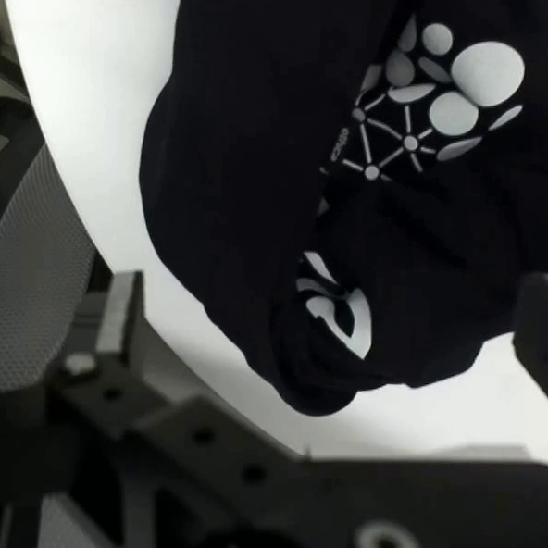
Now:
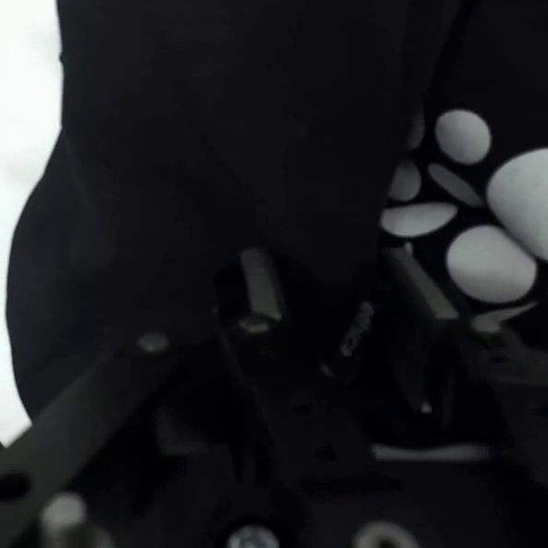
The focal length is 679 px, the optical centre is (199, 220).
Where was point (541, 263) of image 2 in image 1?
[480, 108]
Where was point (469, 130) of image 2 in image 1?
[441, 35]
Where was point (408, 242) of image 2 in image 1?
[406, 107]
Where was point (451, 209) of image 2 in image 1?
[432, 86]
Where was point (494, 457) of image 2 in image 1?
on the gripper
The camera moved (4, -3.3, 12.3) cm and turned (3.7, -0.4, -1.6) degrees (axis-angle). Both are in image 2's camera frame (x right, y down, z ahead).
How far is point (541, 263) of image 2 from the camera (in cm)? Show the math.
Same point in image 1: (480, 108)
Lens distortion: small
Without the rotation = (480, 108) rotated by (-3.7, 0.4, 1.6) degrees = (486, 160)
Disparity in y = 160 - 263 = -103 px
Pixels from centre = 160 - 220 = -60 px
Depth = (focal length * move down - pixels from centre * move ahead) / disparity = (679 * (-3.3) - (-60) * 12.3) / (-103) = (-2240.7 - (-738)) / (-103) = -1502.7 / (-103) = 14.6 cm
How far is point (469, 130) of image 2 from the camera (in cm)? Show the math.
Same point in image 1: (441, 35)
Lens distortion: small
Without the rotation = (441, 35) rotated by (-3.7, 0.4, 1.6) degrees = (447, 88)
Disparity in y = 88 - 130 = -42 px
Pixels from centre = 88 - 220 = -132 px
Depth = (focal length * move down - pixels from centre * move ahead) / disparity = (679 * (-3.3) - (-132) * 12.3) / (-42) = (-2240.7 - (-1623.6)) / (-42) = -617.1 / (-42) = 14.7 cm
